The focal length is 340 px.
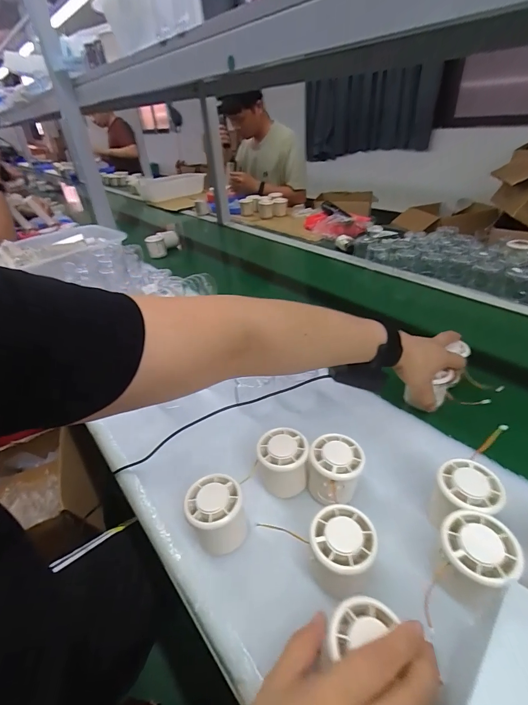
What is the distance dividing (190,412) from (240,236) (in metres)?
1.016

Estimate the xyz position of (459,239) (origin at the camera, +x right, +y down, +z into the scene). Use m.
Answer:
(0.502, -0.289, 0.882)

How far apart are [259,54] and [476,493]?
2.083 feet

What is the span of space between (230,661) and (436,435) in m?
0.319

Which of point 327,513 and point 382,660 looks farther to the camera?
point 327,513

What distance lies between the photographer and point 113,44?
68.6 cm

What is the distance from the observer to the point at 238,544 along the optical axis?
1.101 feet

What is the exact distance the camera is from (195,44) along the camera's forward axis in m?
0.483

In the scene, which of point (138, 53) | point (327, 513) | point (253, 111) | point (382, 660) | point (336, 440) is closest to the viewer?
point (382, 660)

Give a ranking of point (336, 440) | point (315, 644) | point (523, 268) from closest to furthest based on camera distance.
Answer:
point (315, 644) < point (336, 440) < point (523, 268)

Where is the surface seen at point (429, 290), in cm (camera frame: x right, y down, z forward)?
(39.7, -14.9, 82.7)

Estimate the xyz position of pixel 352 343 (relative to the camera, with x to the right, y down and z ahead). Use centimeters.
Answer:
(9.2, -0.9, 35.4)

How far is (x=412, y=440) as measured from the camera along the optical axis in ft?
1.377

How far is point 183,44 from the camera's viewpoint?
1.650 feet

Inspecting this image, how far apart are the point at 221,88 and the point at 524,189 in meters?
1.713

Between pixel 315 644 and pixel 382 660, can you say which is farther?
pixel 315 644

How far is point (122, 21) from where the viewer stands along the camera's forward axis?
602 millimetres

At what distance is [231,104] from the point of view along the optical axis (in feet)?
5.159

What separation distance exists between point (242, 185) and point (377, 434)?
1.503 meters

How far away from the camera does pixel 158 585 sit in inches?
19.82

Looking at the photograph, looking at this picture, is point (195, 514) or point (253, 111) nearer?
point (195, 514)

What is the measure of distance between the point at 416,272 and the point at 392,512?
682 mm

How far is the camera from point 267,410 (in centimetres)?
48.5
